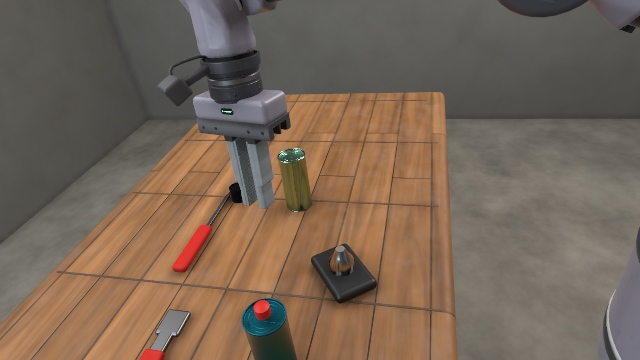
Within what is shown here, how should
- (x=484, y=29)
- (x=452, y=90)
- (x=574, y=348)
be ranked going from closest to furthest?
(x=574, y=348), (x=484, y=29), (x=452, y=90)

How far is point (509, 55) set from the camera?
8.559 ft

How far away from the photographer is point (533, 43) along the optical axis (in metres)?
2.541

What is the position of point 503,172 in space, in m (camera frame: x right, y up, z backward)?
(1.015, 0.041, -2.338)

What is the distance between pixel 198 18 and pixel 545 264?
177.7cm

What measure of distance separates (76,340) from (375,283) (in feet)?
1.684

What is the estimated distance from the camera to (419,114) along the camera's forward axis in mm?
1266

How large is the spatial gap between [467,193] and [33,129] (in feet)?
8.163

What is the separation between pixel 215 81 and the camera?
478 mm

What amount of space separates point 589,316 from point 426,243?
1.132 m

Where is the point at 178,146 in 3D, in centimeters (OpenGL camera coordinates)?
(-42.3, 10.0, -126.5)

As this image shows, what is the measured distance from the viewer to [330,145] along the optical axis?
1.169 m

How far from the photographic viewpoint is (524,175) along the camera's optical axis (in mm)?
2294

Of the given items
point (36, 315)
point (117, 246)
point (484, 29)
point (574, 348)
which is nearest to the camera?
point (36, 315)

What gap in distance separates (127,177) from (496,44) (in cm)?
247.4

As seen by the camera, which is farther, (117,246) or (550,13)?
(117,246)

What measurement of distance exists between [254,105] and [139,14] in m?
2.983

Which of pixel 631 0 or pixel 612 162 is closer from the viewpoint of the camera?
pixel 631 0

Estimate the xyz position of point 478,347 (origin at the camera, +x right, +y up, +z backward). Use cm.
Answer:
(55.8, -59.0, -148.8)

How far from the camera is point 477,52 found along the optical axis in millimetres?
2639

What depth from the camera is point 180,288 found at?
784 millimetres

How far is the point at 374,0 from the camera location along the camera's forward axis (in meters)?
2.597

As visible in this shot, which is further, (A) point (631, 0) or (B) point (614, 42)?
(B) point (614, 42)
